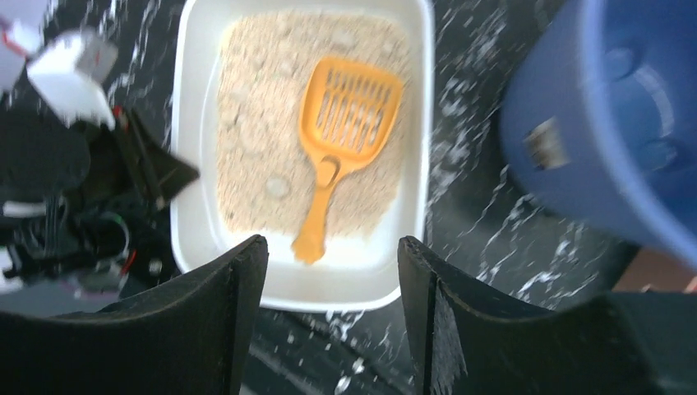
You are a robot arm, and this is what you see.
1. Sideways, where's the yellow slotted plastic scoop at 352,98 compared to the fingertips, in millimetres?
right: 15
2. Measure how far the bucket at 598,114 is from the gripper's fingertips. Measure in millimetres. Digits only.
126
3. fingertips to the yellow slotted plastic scoop, forward component along the approach axis only, in millimetres? Digits only.
276
